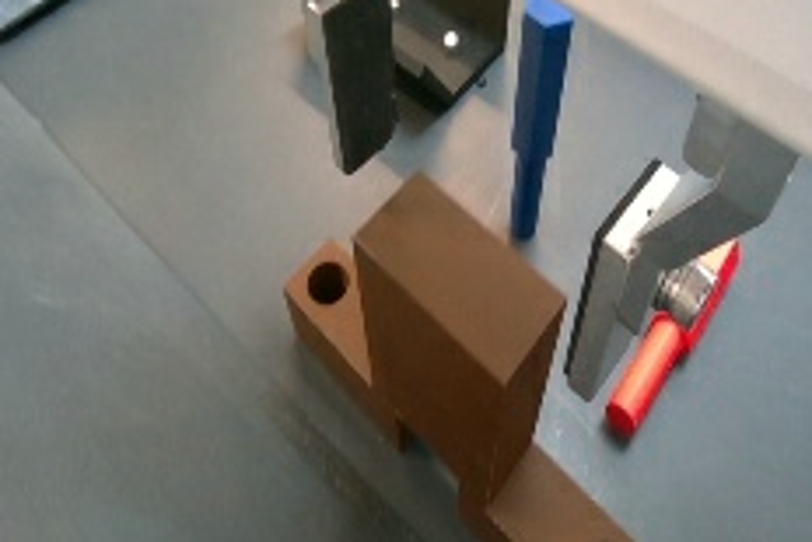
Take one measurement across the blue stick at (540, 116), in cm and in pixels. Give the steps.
Actual span ≈ 1.7 cm
Edges: (516, 113), (554, 119)
Span in pixels = √((554 - 516)² + (119 - 113)²) = 38 px
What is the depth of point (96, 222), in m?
0.273
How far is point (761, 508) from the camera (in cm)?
23.6
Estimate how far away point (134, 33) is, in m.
0.375
